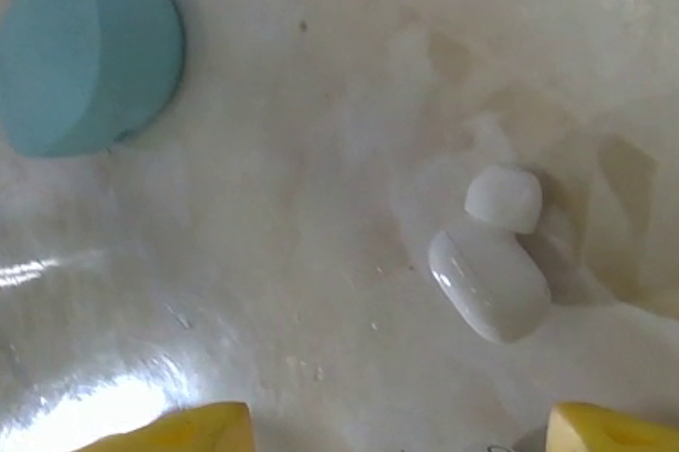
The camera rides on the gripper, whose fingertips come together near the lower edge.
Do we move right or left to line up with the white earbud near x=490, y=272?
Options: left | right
right
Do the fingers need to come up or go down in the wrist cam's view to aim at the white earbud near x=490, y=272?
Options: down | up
up
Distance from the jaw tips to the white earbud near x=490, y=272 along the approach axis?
17 mm.
